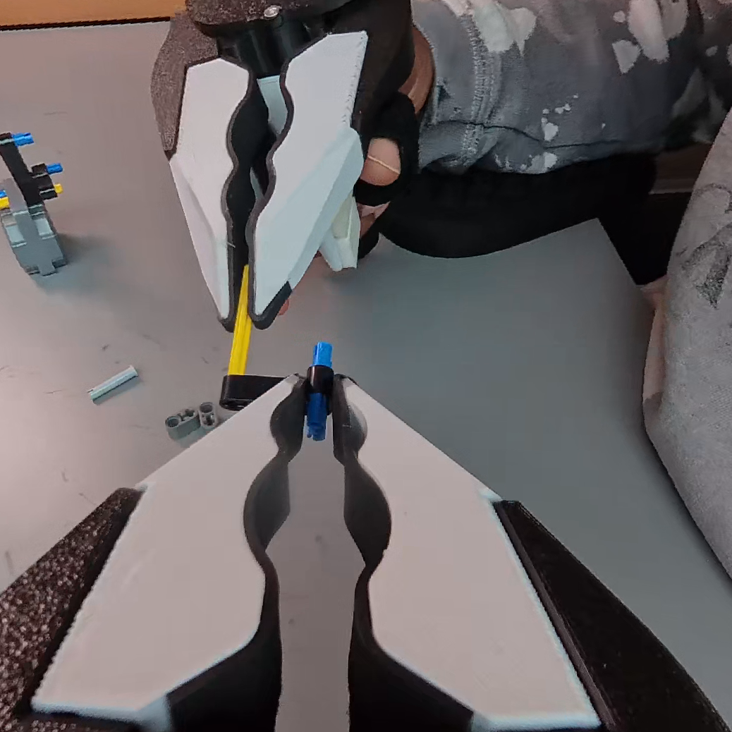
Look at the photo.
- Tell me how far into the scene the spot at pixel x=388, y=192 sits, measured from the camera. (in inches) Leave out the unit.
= 8.7
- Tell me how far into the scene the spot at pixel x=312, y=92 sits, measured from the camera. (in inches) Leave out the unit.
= 7.5
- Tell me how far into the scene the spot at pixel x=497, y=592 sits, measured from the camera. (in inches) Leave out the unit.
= 3.0
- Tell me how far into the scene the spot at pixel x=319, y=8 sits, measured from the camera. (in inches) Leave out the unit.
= 8.1
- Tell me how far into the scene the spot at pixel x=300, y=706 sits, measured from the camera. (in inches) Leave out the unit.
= 6.4
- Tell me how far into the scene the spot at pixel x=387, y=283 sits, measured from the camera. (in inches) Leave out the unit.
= 12.4
